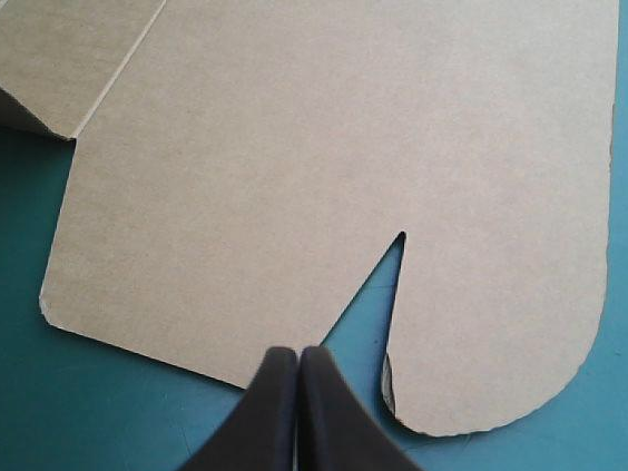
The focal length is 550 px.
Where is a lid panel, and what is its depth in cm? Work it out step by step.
Position in the image: (326, 146)
Edges: (65, 195), (606, 222)
Span in pixels = sqrt((606 - 65)**2 + (222 - 195)**2) = 542 px
Real span ~ 27.7 cm
Depth = focal length * real span / span in pixels = 550 * 27.7 / 542 = 28.1 cm
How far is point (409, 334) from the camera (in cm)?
25.2
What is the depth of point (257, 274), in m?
0.262
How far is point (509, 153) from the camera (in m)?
0.306
